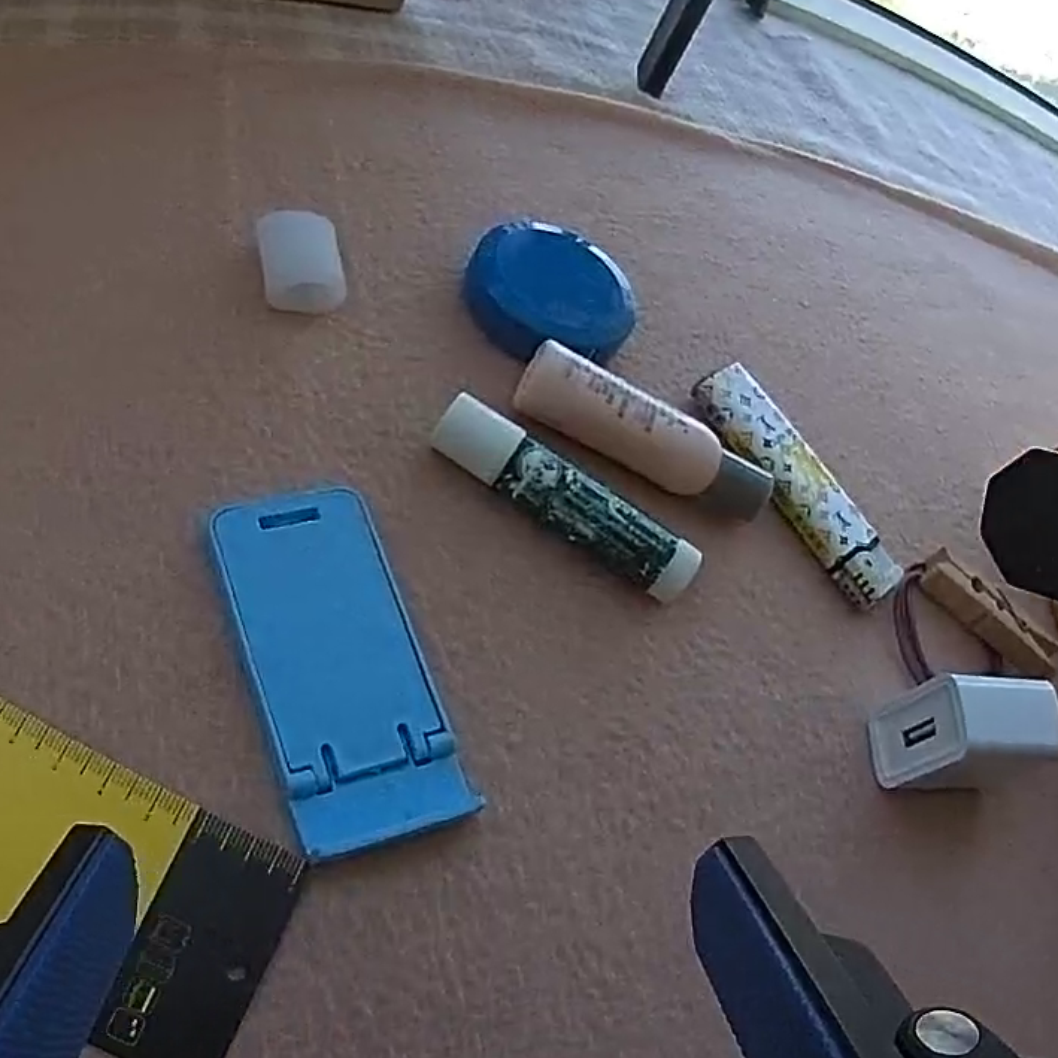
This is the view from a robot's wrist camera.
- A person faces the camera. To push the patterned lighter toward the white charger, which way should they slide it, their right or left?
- left
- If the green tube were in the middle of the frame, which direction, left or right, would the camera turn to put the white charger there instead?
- right
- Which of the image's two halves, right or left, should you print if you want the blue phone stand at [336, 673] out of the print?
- right
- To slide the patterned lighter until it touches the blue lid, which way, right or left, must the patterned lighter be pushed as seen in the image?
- left
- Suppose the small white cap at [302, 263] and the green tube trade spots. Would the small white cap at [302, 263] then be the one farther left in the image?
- no
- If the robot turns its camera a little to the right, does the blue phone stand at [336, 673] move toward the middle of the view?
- no
